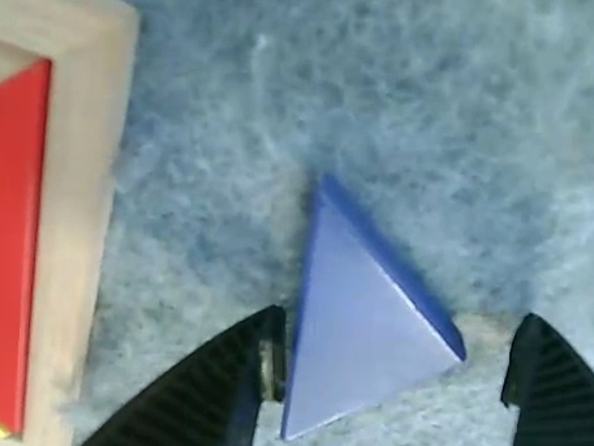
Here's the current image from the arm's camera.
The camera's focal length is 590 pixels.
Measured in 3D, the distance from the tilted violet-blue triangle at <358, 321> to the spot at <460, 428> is 4.6 cm.
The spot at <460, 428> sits 14.0 cm from the camera.
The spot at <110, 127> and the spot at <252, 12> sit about 3.1 cm from each other.
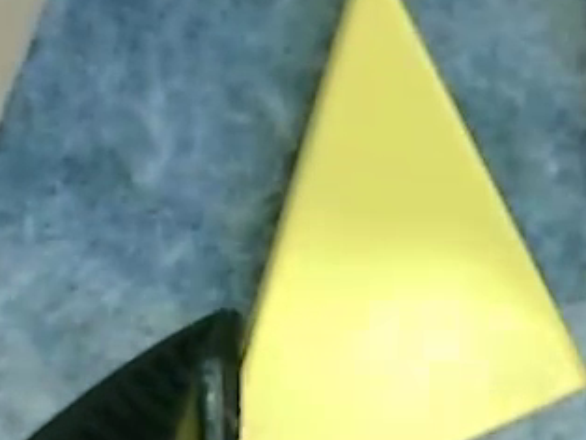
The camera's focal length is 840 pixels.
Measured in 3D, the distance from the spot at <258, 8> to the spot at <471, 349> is 5.6 cm.
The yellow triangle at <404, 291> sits 11.7 cm from the camera.
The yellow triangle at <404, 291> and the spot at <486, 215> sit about 1.5 cm from each other.
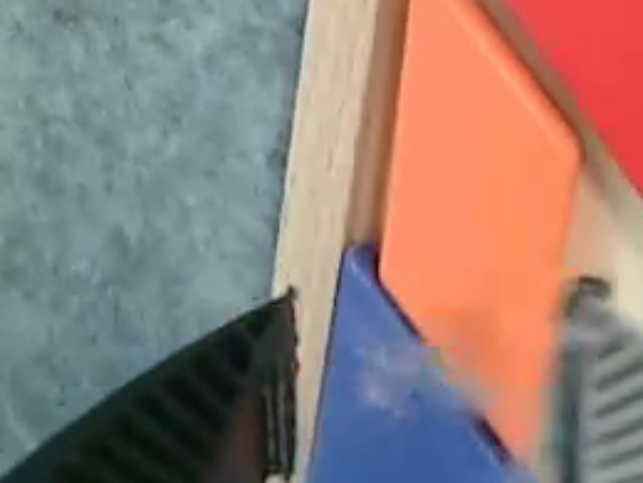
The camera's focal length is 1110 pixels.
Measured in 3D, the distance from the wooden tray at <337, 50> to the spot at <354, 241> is 2.9 cm.
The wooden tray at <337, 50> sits 15.2 cm from the camera.
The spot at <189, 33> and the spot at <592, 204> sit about 6.5 cm from each other.
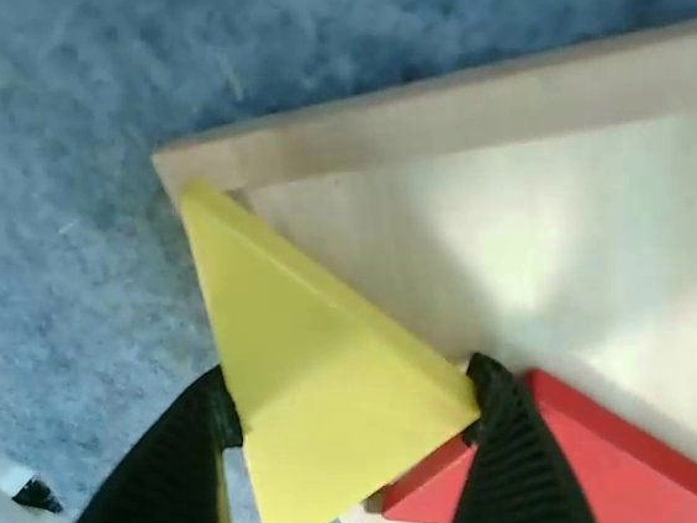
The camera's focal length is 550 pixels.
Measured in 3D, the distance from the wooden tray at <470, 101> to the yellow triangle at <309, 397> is 6.3 cm.
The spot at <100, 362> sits 16.5 cm from the camera.
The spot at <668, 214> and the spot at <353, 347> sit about 5.7 cm from each other.
